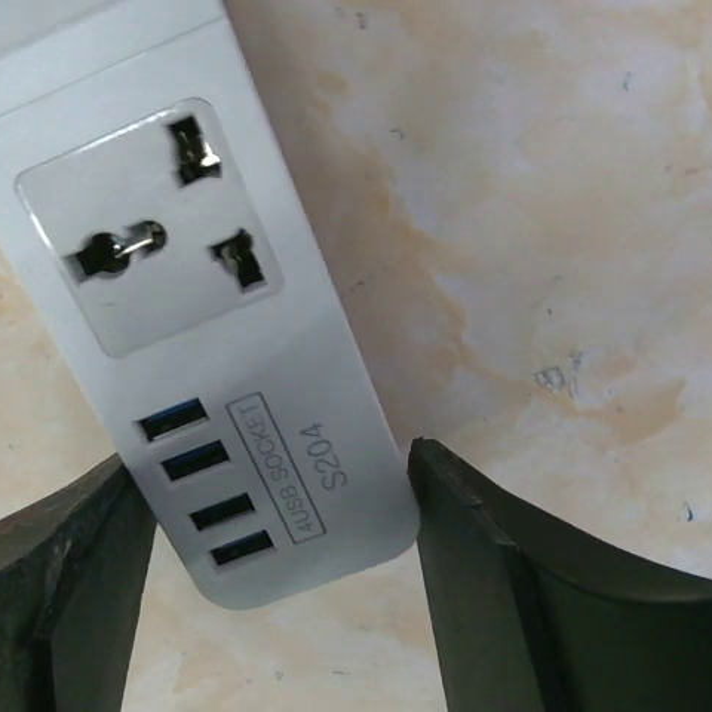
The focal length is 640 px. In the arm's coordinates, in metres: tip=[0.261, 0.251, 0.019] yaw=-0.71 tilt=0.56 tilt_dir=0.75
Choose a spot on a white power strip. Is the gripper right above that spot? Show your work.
White power strip: at (89, 95)
Where the gripper would land: (288, 448)
Error right in the picture ≈ -0.032 m
Error up in the picture ≈ 0.074 m
Picture right, in the arm's axes = (cos(yaw), sin(yaw)) = (cos(-0.71), sin(-0.71)) = (0.758, -0.652)
Picture up, in the arm's axes = (-sin(yaw), cos(yaw)) = (0.652, 0.758)
Move = error right · picture right + error up · picture up = -0.032 · (0.758, -0.652) + 0.074 · (0.652, 0.758) = (0.024, 0.077) m
Goal = tip + move = (0.261, 0.251) + (0.024, 0.077) = (0.285, 0.328) m
Length of the move = √(0.024² + 0.077²) = 0.081 m
Lined up (within 0.02 m)? 0.081 ≥ 0.02, so no
